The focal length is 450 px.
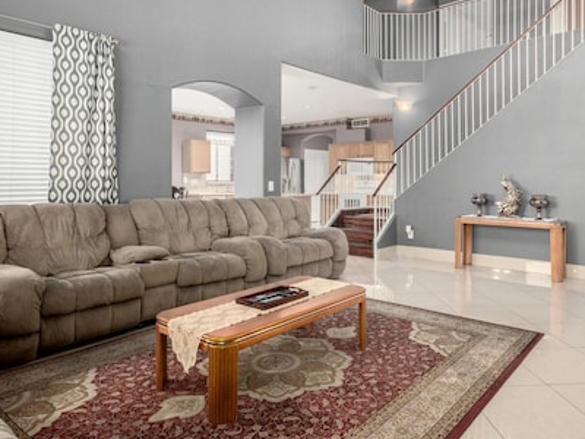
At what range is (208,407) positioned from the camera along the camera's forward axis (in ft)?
7.47

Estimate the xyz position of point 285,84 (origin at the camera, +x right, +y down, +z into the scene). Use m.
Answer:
(-0.10, -2.35, 7.68)

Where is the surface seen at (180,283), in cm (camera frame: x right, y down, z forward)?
(-91, 51, 384)

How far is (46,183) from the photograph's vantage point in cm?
407

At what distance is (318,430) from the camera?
217cm

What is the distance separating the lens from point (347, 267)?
627 centimetres

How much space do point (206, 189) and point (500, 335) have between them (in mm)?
9243

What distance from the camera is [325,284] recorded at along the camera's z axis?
3336 millimetres

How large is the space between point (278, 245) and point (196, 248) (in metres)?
0.82

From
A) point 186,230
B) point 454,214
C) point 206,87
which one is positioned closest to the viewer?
point 186,230

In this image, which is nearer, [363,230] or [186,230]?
[186,230]

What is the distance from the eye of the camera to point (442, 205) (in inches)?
261

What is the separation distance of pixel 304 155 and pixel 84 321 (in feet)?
36.4

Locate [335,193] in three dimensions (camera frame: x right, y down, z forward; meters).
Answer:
(0.92, -0.55, 9.44)

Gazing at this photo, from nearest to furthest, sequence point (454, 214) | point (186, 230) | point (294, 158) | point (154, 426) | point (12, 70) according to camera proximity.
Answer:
point (154, 426)
point (12, 70)
point (186, 230)
point (454, 214)
point (294, 158)

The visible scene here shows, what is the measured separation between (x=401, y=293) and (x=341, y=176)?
21.1ft

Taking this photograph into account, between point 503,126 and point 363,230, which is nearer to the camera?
point 503,126

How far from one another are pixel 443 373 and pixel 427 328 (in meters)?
0.85

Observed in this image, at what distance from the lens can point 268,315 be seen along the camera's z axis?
2.62 m

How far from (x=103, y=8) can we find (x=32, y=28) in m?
0.68

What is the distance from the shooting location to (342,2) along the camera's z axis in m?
6.85

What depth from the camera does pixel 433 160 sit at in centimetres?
688

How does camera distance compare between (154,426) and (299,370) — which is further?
(299,370)
